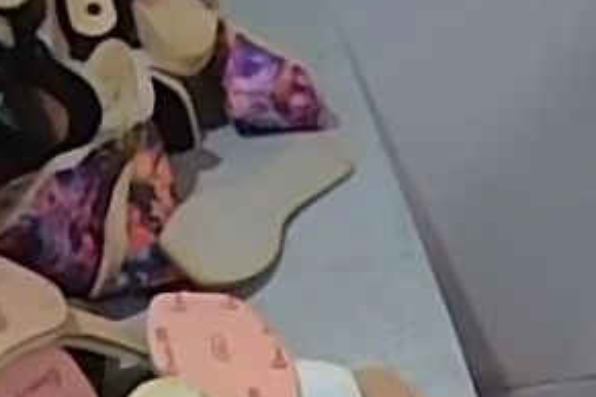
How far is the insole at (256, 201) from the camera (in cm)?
98.0
